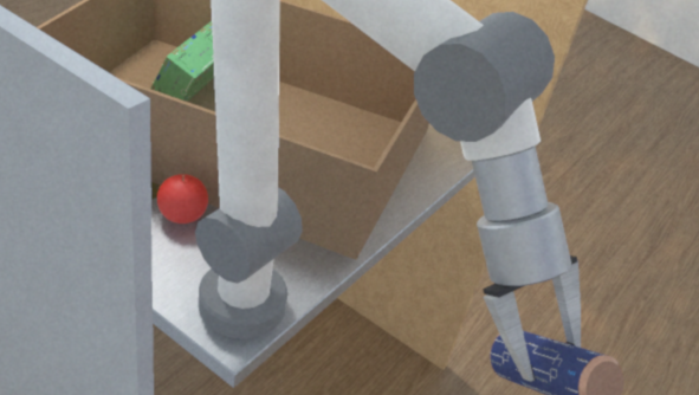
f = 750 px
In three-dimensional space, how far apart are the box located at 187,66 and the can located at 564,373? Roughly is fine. Best guess: 3 ft.
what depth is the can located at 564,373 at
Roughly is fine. The can located at 564,373 sits about 2 ft away.
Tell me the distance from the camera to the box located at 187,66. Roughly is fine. The depth is 4 ft.
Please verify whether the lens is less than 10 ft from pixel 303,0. Yes
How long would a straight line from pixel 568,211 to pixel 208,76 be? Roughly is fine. It's about 6 ft.
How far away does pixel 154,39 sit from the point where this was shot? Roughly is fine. About 5 ft from the camera.
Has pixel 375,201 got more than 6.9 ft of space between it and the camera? No
